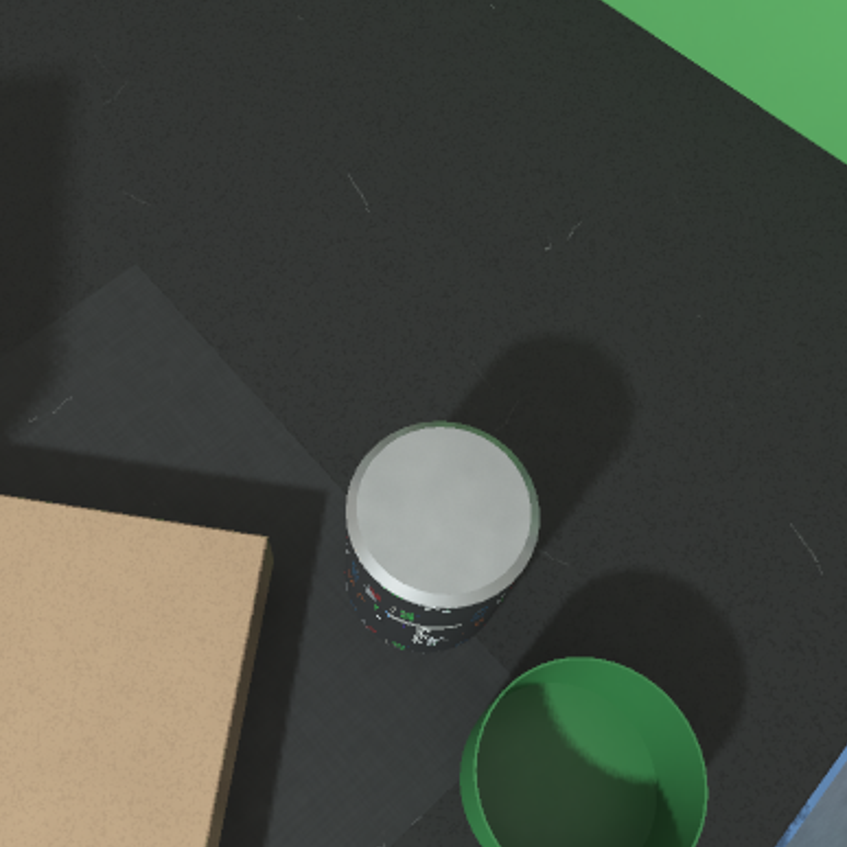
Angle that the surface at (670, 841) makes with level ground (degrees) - 89°
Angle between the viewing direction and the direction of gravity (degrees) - 22°
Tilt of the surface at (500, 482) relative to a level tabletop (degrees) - 0°
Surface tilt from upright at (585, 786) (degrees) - 90°
